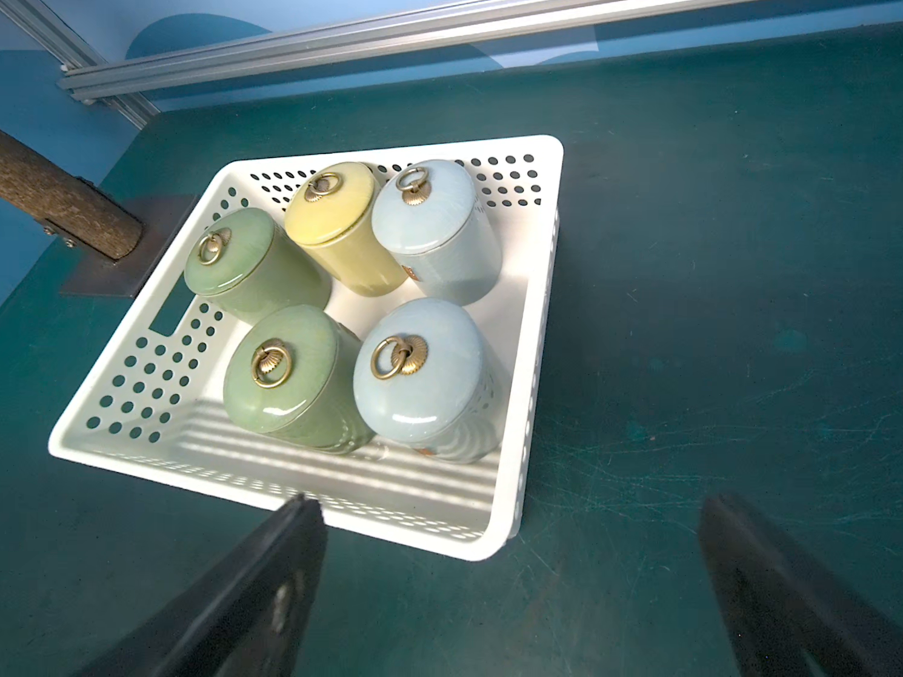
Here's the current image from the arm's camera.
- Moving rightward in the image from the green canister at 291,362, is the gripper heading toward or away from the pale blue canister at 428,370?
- toward
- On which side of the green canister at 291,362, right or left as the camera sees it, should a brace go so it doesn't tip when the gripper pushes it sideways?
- left
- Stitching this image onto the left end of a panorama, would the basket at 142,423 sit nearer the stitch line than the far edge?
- no
